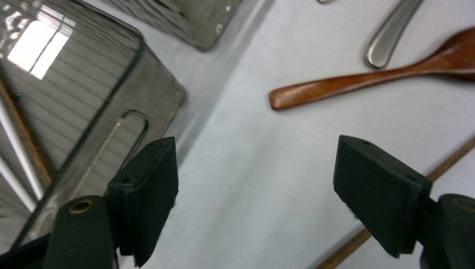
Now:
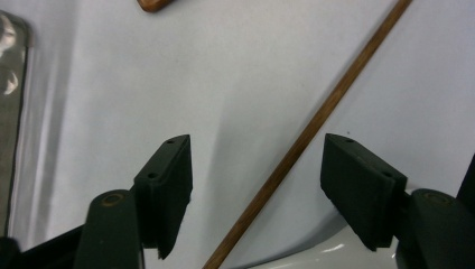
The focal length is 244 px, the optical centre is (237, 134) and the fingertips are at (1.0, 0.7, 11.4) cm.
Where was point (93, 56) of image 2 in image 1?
[222, 125]
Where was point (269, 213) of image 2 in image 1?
out of view
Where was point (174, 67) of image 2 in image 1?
[279, 151]
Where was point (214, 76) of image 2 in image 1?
[307, 166]
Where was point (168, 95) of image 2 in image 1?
[269, 169]
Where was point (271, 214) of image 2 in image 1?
out of view
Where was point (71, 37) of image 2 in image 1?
[211, 108]
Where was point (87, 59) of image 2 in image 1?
[217, 126]
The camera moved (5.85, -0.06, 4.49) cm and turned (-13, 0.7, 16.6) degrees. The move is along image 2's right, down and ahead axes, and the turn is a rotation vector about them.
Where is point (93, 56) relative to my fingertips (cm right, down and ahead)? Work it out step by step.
Match in image 1: (222, 125)
Lens distortion: small
Corrected for the turn = (222, 125) rotated by (13, -0.7, -16.6) degrees = (208, 74)
Parallax in x = 208 - 93 = 115 px
Pixels from centre = 208 - 237 = -29 px
Depth = (focal length * move right - pixels from centre * move ahead) / parallax = (244 * 5.85 - (-29) * 4.49) / 115 = (1427.4 - (-130.21)) / 115 = 1557.61 / 115 = 13.5 cm
Right of the camera = (x - centre x) * depth / focal length = (93 - 237) * 13.5 / 244 = -8.0 cm
Down from the camera = (y - centre y) * depth / focal length = (56 - 134) * 13.5 / 244 = -4.3 cm
Offset = (right, down, depth) - fingertips = (-8.0, -4.3, 13.5) - (1.0, 0.7, 11.4) = (-9.0, -5.0, 2.1) cm
Between the fingers? no
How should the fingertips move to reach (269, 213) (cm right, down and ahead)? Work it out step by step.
Match in image 1: out of view, so can't triangulate
Depth by eye ≈ 13.2 cm
Right of the camera = (x - centre x) * depth / focal length = (269 - 237) * 13.2 / 244 = 1.7 cm
Down from the camera = (y - centre y) * depth / focal length = (213 - 134) * 13.2 / 244 = 4.3 cm
Offset = (right, down, depth) - fingertips = (1.7, 4.3, 13.2) - (1.0, 0.7, 11.4) = (0.7, 3.6, 1.8) cm
Between the fingers? no
